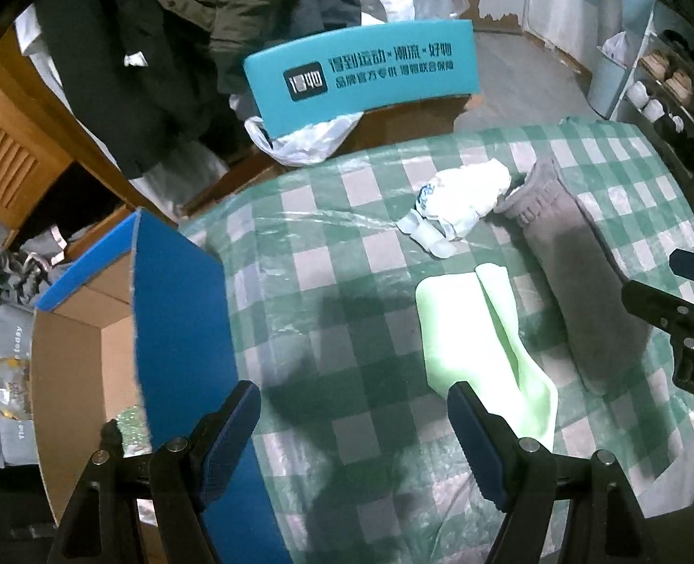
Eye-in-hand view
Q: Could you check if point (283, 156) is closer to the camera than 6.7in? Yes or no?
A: No.
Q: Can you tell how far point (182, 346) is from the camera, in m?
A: The depth is 0.164m.
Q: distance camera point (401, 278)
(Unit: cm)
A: That's 23.7cm.
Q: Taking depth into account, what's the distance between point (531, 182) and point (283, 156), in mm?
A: Roughly 336mm in a straight line.
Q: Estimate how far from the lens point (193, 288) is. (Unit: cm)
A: 20.0cm.
